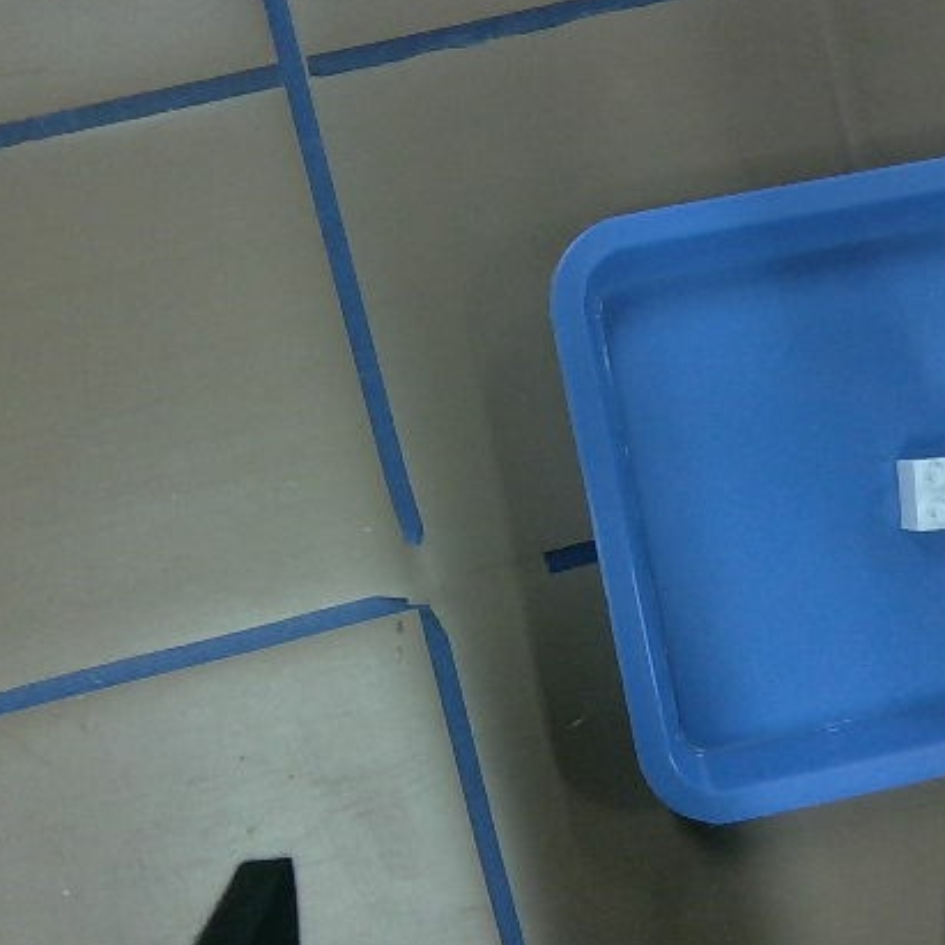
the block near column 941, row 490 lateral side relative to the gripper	right
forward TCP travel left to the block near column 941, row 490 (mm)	319
